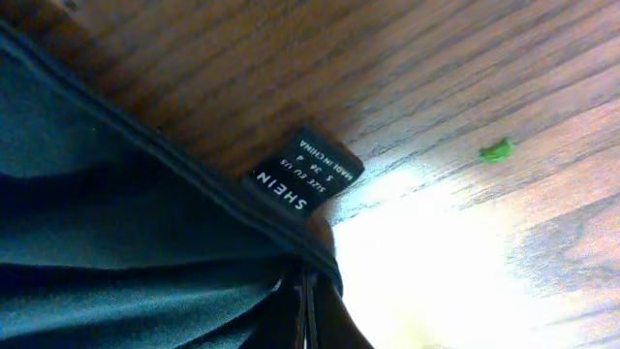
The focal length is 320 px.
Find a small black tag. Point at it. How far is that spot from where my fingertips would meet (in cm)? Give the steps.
Where the fingertips would meet: pixel (306, 288), depth ~ 9.5 cm
Small black tag: pixel (311, 170), depth ~ 7.8 cm
Ahead = object depth - fingertip depth = 7.8 - 9.5 = -1.7 cm
Right of the fingertips ~ 0.1 cm
Down from the fingertips ~ -3.6 cm
Total distance = sqrt(ahead**2 + right**2 + down**2) = sqrt((-1.7)**2 + 0.1**2 + (-3.6)**2) = 4.0 cm
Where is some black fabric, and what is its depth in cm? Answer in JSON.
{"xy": [149, 255], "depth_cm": 8.7}
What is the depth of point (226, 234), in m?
0.08
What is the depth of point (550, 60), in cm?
6.8
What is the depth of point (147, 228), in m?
0.08
